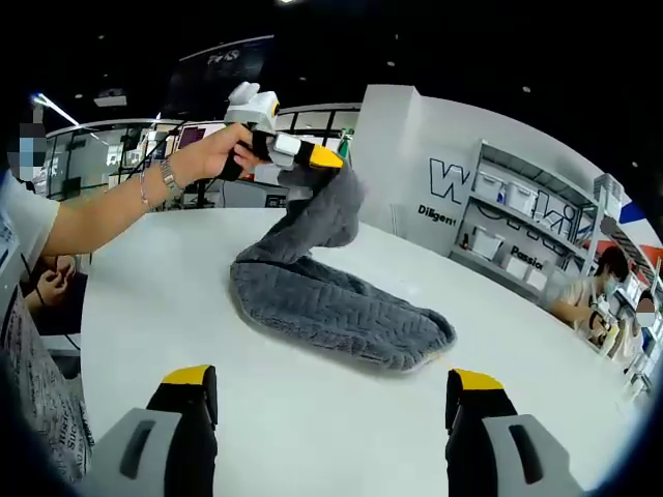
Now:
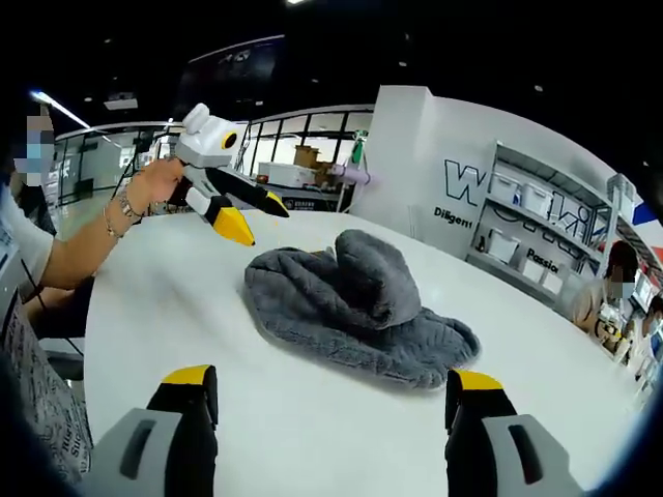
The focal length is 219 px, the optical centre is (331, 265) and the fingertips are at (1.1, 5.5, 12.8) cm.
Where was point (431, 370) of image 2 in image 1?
[404, 352]
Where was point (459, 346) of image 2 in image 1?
[434, 334]
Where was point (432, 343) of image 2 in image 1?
[408, 330]
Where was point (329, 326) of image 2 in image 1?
[309, 312]
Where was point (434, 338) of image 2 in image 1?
[410, 325]
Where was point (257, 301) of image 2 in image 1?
[241, 292]
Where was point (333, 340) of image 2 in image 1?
[312, 324]
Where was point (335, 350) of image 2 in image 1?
[313, 334]
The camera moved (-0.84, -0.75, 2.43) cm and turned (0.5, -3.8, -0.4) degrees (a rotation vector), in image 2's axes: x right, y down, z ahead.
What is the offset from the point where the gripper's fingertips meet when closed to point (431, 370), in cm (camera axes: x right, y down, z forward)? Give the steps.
In image 1: (404, 352)
Lens distortion: too large to triangulate
Depth by eye ≈ 21.4 cm
Right of the camera ≈ 11.6 cm
Down from the camera ≈ 12.2 cm
From the fingertips = (right, down, depth) - fingertips = (11.6, 12.2, 21.4) - (1.1, 5.5, 12.8) = (10.5, 6.7, 8.6) cm
Between the fingers? no
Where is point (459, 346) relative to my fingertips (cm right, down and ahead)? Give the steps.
In image 1: (434, 334)
Lens distortion: too large to triangulate
Depth by eye ≈ 26.6 cm
Right of the camera ≈ 18.8 cm
Down from the camera ≈ 11.9 cm
From the fingertips = (right, down, depth) - fingertips = (18.8, 11.9, 26.6) - (1.1, 5.5, 12.8) = (17.7, 6.4, 13.8) cm
Between the fingers? no
